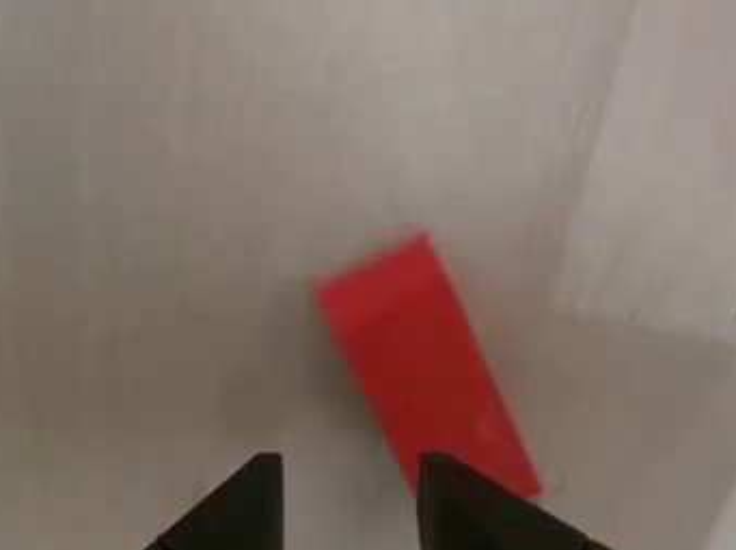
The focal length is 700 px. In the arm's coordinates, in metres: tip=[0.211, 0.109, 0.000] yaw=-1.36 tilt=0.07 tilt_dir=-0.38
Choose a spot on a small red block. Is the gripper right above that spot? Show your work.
Small red block: pixel (428, 367)
Going straight down, the gripper lands at: (352, 452)
Offset right in the picture: about 0.010 m
Offset up in the picture: about 0.018 m
Picture right, in the arm's axes = (cos(yaw), sin(yaw)) = (cos(-1.36), sin(-1.36)) = (0.209, -0.978)
Picture up, in the arm's axes = (-sin(yaw), cos(yaw)) = (0.978, 0.209)
Move = offset right * picture right + offset up * picture up = 0.010 * (0.209, -0.978) + 0.018 * (0.978, 0.209) = (0.020, -0.006) m
New position = tip + move = (0.211, 0.109) + (0.020, -0.006) = (0.231, 0.103) m
Length of the move = sqrt(0.020^2 + (-0.006)^2) = 0.021 m
Lined up (within 0.02 m)? 0.021 >= 0.02, so no
